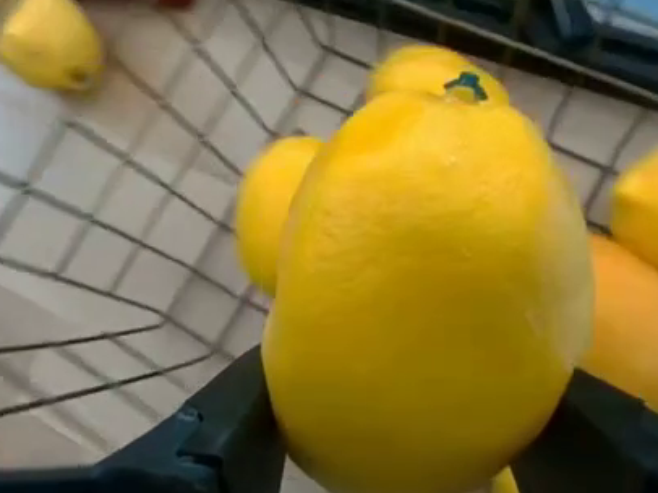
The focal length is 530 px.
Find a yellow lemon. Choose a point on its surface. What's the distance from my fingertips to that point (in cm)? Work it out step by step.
Where the fingertips would meet: pixel (391, 368), depth ≈ 10.9 cm
Yellow lemon: pixel (425, 344), depth ≈ 7.2 cm
Ahead = object depth - fingertip depth = 7.2 - 10.9 = -3.7 cm
Right of the fingertips ≈ 0.1 cm
Down from the fingertips ≈ -0.9 cm
Total distance = sqrt(ahead^2 + right^2 + down^2) = sqrt((-3.7)^2 + 0.1^2 + (-0.9)^2) = 3.8 cm
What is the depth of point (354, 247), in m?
0.070
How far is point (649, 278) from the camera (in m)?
0.165
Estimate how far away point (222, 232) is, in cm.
25.0
